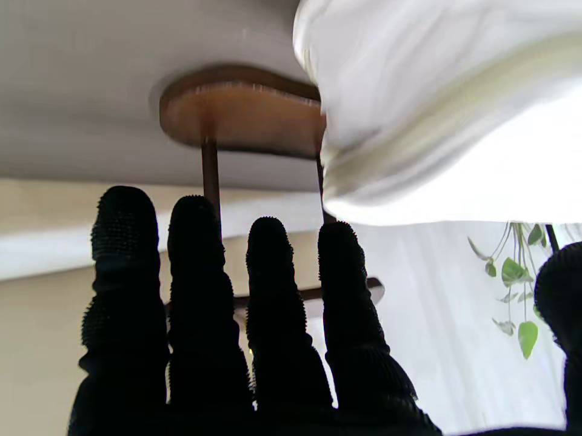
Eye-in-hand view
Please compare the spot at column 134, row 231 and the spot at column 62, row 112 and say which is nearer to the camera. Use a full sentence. In the depth comparison of the spot at column 134, row 231 and the spot at column 62, row 112, the closer one is the spot at column 134, row 231.
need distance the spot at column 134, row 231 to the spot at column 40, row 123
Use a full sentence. In the real scene, the spot at column 134, row 231 and the spot at column 40, row 123 are separated by 23.4 cm, point to point.
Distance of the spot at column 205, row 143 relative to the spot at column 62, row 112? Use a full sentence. In the real scene, the spot at column 62, row 112 and the spot at column 205, row 143 are separated by 11.4 cm, point to point.
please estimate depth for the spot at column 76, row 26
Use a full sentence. The scene depth at the spot at column 76, row 26 is 16.3 cm.
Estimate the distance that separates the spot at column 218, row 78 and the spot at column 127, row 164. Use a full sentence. The spot at column 218, row 78 and the spot at column 127, row 164 are 19.9 cm apart.
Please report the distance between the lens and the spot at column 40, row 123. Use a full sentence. The distance between the lens and the spot at column 40, row 123 is 24.9 cm.
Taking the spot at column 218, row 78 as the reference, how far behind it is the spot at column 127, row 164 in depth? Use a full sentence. The front-to-back separation from the spot at column 218, row 78 back to the spot at column 127, row 164 is 14.2 cm.
